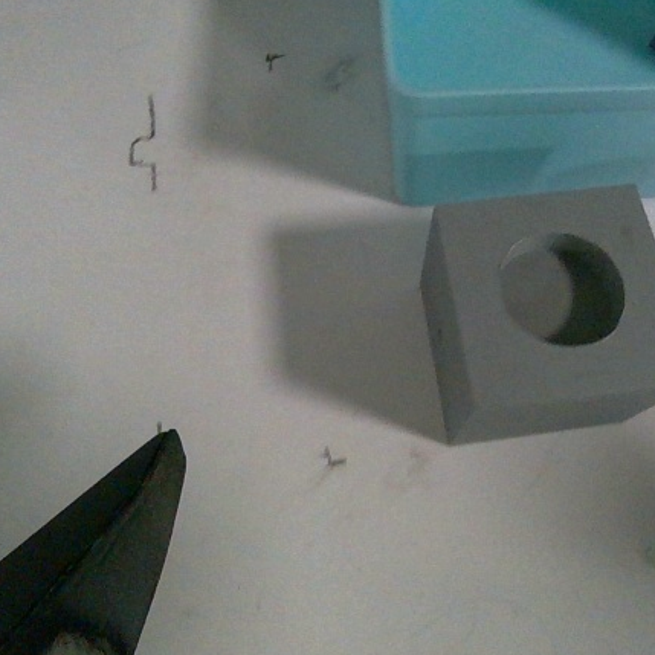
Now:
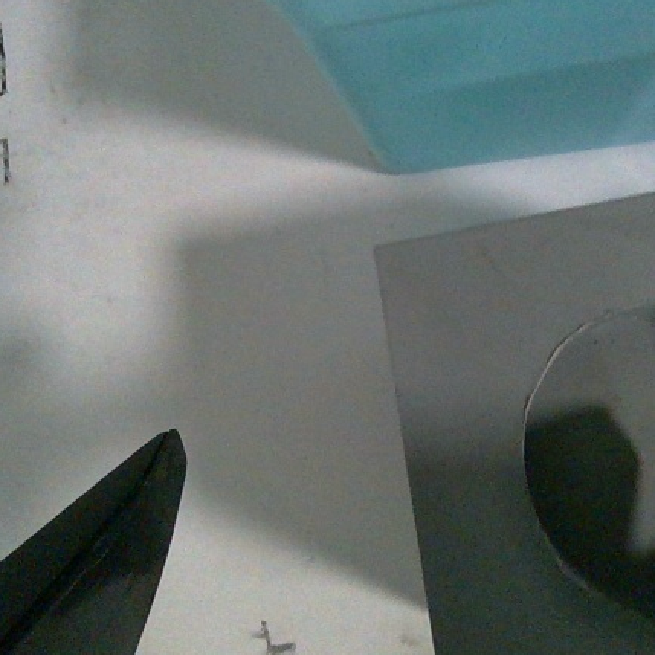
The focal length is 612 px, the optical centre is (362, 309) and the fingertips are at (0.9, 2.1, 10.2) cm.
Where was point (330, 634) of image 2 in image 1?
[368, 453]
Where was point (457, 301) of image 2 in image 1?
[471, 225]
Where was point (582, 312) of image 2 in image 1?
[521, 232]
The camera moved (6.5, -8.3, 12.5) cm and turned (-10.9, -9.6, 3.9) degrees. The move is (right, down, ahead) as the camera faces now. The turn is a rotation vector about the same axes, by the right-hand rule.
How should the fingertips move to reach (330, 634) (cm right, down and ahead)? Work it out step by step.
In image 1: (368, 453)
Lens distortion: small
Corrected for the turn = (368, 453) rotated by (10.9, 9.6, -3.9) degrees = (476, 331)
Shift in y = 331 - 634 = -303 px
Pixels from centre = 331 - 309 = 22 px
Depth = (focal length * move down - pixels from centre * move ahead) / shift = (612 * (-8.3) - 22 * 12.5) / (-303) = (-5079.6 - 275) / (-303) = -5354.6 / (-303) = 17.7 cm
Right of the camera = (x - centre x) * depth / focal length = (330 - 362) * 17.7 / 612 = -0.9 cm
Down from the camera = (y - centre y) * depth / focal length = (634 - 309) * 17.7 / 612 = 9.4 cm
From the fingertips = (right, down, depth) - fingertips = (-0.9, 9.4, 17.7) - (0.9, 2.1, 10.2) = (-1.8, 7.3, 7.5) cm
Between the fingers? no
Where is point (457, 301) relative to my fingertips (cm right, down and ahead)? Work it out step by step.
In image 1: (471, 225)
Lens distortion: small
Corrected for the turn = (471, 225) rotated by (10.9, 9.6, -3.9) degrees = (579, 83)
Shift in y = 83 - 301 = -218 px
Pixels from centre = 83 - 309 = -226 px
Depth = (focal length * move down - pixels from centre * move ahead) / shift = (612 * (-8.3) - (-226) * 12.5) / (-218) = (-5079.6 - (-2825)) / (-218) = -2254.6 / (-218) = 10.3 cm
Right of the camera = (x - centre x) * depth / focal length = (457 - 362) * 10.3 / 612 = 1.6 cm
Down from the camera = (y - centre y) * depth / focal length = (301 - 309) * 10.3 / 612 = -0.1 cm
From the fingertips = (right, down, depth) - fingertips = (1.6, -0.1, 10.3) - (0.9, 2.1, 10.2) = (0.7, -2.2, 0.1) cm
Between the fingers? no
